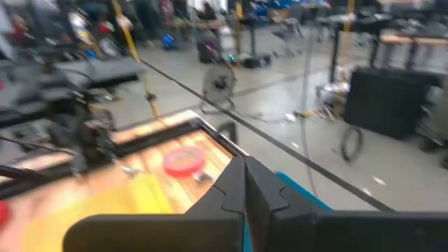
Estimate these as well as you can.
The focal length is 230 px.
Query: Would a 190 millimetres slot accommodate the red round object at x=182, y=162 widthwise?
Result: yes
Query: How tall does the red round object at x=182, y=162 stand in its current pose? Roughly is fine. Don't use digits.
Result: twenty-seven millimetres
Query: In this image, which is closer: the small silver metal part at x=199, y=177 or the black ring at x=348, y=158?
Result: the small silver metal part
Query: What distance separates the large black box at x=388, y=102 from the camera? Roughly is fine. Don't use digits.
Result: two thousand seventy-nine millimetres
